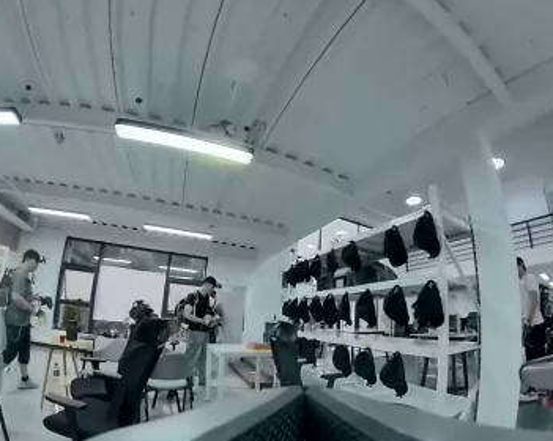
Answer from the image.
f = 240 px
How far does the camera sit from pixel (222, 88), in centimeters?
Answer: 192.6 cm from the camera.
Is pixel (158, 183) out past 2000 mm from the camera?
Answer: yes
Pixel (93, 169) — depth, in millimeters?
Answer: About 2978 mm.
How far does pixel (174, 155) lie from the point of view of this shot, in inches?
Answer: Around 109.2 in.
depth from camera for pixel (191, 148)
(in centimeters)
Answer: It's about 205.7 cm away.
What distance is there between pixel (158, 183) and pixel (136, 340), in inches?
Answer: Close to 107.9 in.
